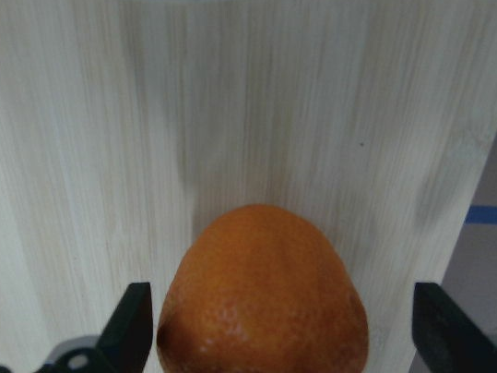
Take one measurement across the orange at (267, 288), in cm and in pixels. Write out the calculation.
Actual size ≈ 6.5 cm
Endpoints: (170, 288), (354, 288)
Apparent size = 354 - 170 = 184 px
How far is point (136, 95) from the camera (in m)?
0.157
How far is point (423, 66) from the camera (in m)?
0.146
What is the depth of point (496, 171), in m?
0.175
